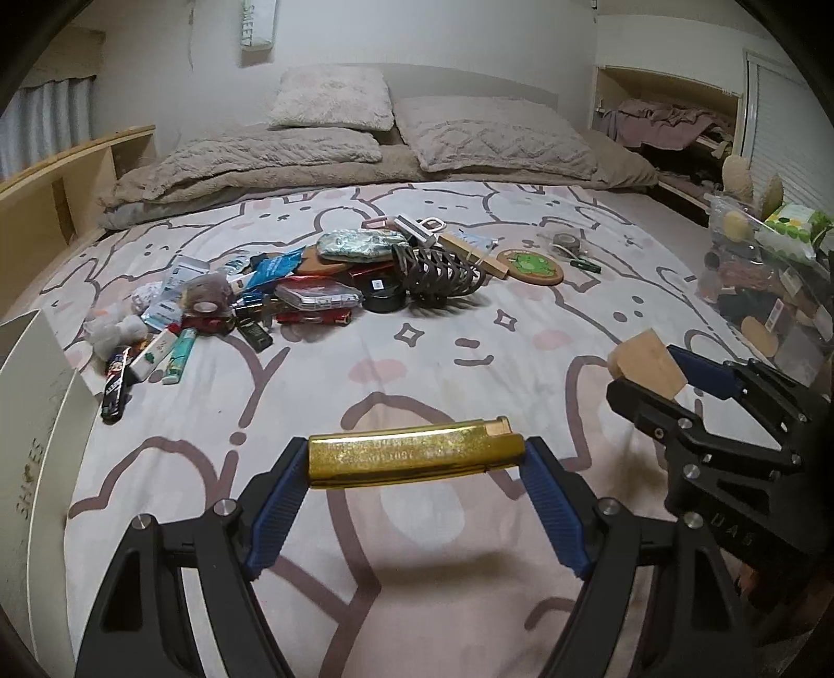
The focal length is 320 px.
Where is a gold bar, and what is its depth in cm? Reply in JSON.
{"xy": [421, 452], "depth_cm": 10.5}
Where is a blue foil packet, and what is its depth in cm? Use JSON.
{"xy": [273, 269], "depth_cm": 32.5}
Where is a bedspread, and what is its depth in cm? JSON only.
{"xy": [441, 578], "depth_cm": 14.0}
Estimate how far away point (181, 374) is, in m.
0.246
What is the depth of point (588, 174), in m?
0.843
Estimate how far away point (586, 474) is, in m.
0.185
